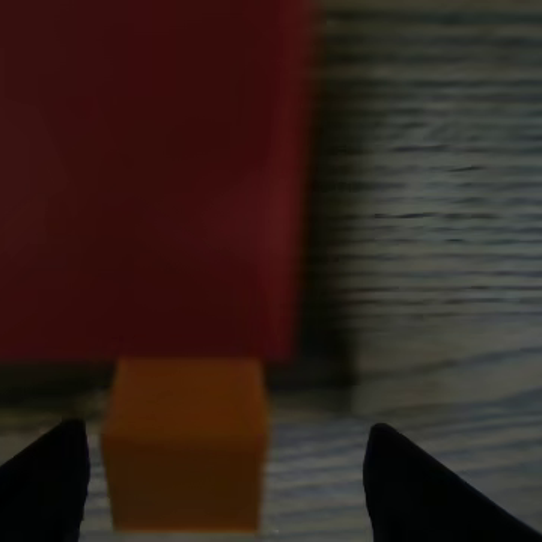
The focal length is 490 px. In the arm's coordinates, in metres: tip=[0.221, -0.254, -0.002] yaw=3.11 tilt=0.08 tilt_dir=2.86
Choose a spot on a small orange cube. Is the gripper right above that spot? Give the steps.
Small orange cube: pixel (185, 441)
Spot straight below the gripper: (220, 452)
Offset right in the picture ≈ -0.006 m
Offset up in the picture ≈ 0.019 m
Picture right, in the arm's axes = (cos(yaw), sin(yaw)) = (cos(3.11), sin(3.11)) = (-1.000, 0.032)
Picture up, in the arm's axes = (-sin(yaw), cos(yaw)) = (-0.032, -1.000)
Move = offset right × picture right + offset up × picture up = -0.006 × (-1.000, 0.032) + 0.019 × (-0.032, -1.000) = (0.005, -0.019) m
New position = tip + move = (0.221, -0.254) + (0.005, -0.019) = (0.226, -0.273) m
Distance to move = √(0.005² + (-0.019)²) = 0.01965 m
Lined up (within 0.02 m)? 0.01965 < 0.02, so yes
